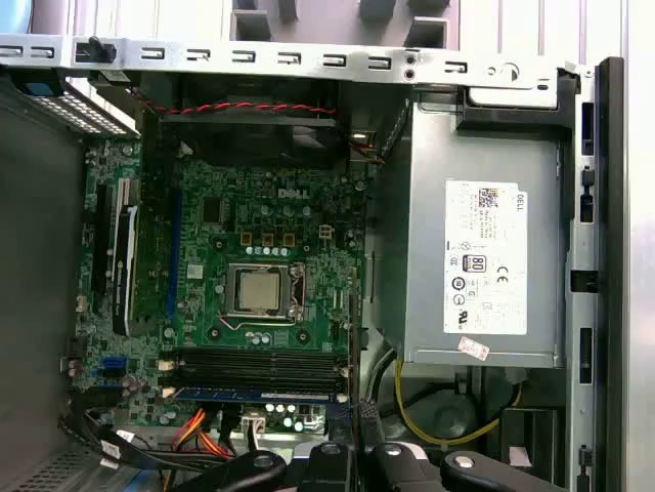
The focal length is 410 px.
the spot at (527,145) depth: 21 centimetres
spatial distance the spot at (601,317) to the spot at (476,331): 6 centimetres
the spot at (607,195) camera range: 20 centimetres
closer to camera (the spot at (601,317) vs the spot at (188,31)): The spot at (601,317)
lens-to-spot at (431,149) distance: 21 centimetres
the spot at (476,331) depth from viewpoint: 20 centimetres
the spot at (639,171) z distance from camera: 19 centimetres
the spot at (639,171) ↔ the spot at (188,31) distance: 37 centimetres
